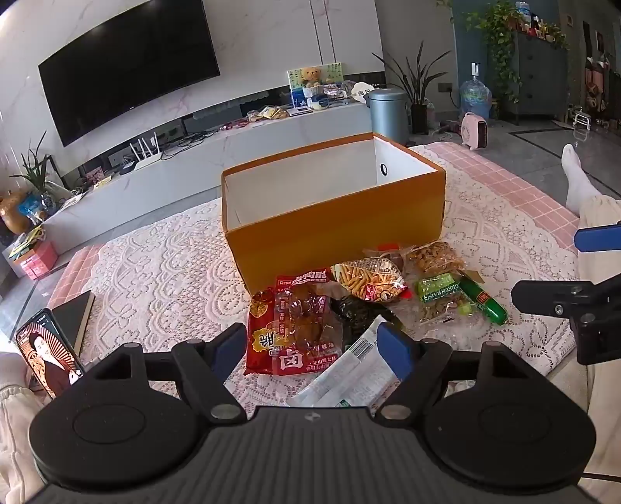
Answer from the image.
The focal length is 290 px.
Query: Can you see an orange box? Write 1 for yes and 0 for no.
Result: 1
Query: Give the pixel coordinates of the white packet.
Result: [346, 372]
